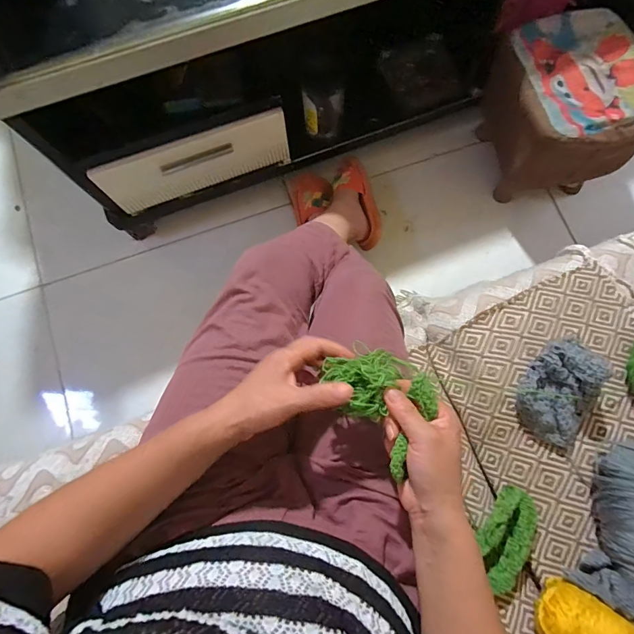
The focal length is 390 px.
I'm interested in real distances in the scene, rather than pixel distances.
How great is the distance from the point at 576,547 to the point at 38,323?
98.9 cm

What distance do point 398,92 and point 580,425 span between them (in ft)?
2.372

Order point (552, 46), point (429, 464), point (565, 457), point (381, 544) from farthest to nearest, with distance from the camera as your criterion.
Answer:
point (552, 46), point (565, 457), point (381, 544), point (429, 464)

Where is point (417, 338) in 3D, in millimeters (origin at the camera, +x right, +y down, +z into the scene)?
(138, 29, 525)

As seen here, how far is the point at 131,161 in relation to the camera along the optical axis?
68.7cm

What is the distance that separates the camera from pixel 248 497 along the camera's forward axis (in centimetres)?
37.9

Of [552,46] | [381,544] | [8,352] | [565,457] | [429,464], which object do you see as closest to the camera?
[429,464]

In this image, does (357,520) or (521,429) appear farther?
(521,429)

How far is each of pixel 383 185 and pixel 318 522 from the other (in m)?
0.750

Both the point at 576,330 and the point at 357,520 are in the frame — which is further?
the point at 576,330

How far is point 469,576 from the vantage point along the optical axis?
0.292m

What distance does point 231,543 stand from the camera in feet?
1.061

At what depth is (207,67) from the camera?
2.089 ft

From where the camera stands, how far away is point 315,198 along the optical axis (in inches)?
32.95

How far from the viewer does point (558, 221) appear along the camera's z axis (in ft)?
2.742

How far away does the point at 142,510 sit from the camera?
32.4cm

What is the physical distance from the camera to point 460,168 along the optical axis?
0.900 m

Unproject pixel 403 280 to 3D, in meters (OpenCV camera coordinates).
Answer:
(0.192, -0.081, 0.849)

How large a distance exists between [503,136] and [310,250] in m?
0.500

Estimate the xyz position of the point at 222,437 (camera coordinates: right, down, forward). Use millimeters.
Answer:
(-75, 96, 321)

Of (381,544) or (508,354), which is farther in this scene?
(508,354)

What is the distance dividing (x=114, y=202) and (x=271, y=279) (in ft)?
1.499

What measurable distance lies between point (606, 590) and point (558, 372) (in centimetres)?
21.6
